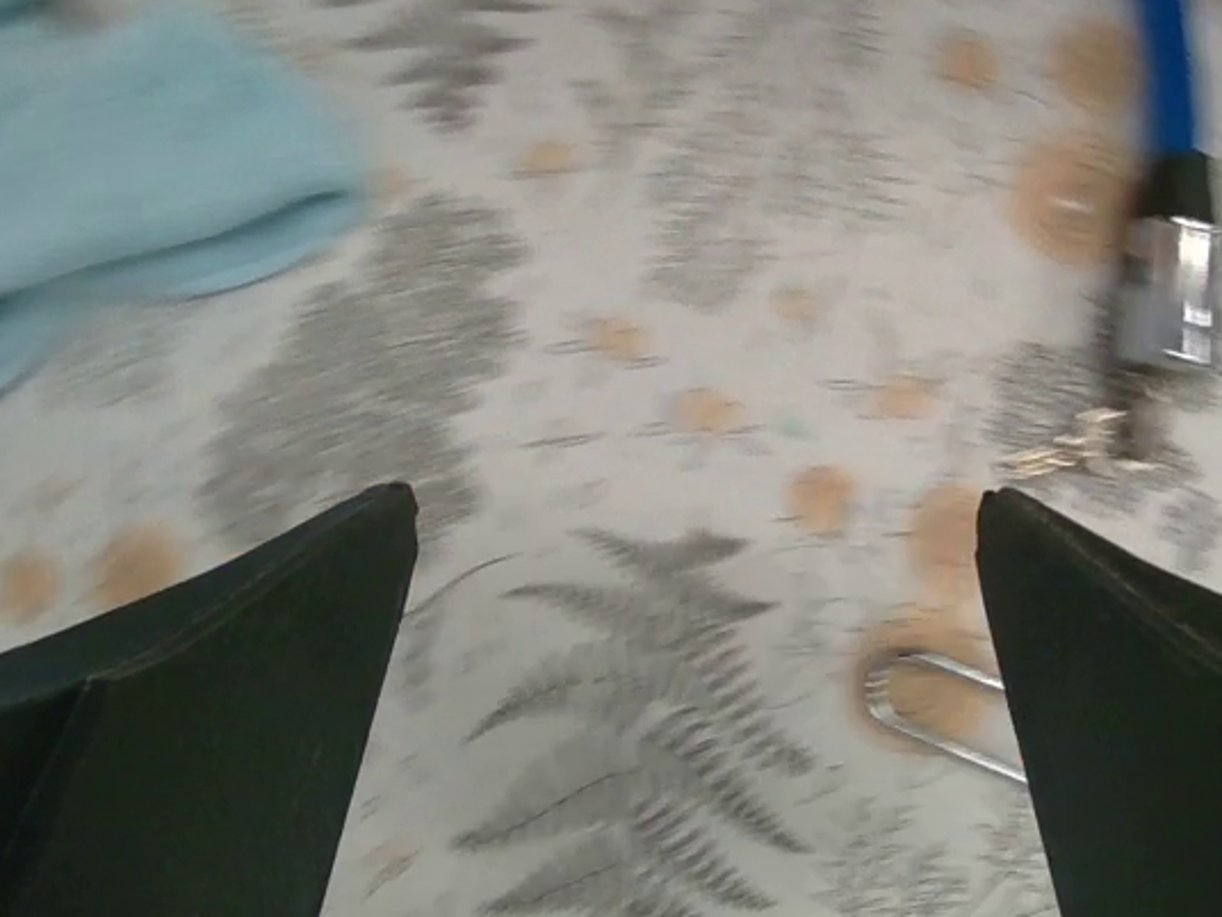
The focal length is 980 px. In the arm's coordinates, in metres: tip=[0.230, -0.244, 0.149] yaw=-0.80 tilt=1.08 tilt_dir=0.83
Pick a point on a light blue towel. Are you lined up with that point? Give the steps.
Light blue towel: at (12, 169)
Going straight down, the gripper lands at: (760, 541)
Gap right in the picture: about -0.212 m
Gap up in the picture: about 0.104 m
Picture right, in the arm's axes = (cos(yaw), sin(yaw)) = (cos(-0.80), sin(-0.80)) = (0.697, -0.717)
Picture up, in the arm's axes = (-sin(yaw), cos(yaw)) = (0.717, 0.697)
Move = gap right * picture right + gap up * picture up = -0.212 * (0.697, -0.717) + 0.104 * (0.717, 0.697) = (-0.073, 0.224) m
New position = tip + move = (0.230, -0.244) + (-0.073, 0.224) = (0.157, -0.020) m
Distance to move = sqrt((-0.073)^2 + 0.224^2) = 0.236 m
Lined up (within 0.02 m)? 0.236 >= 0.02, so no
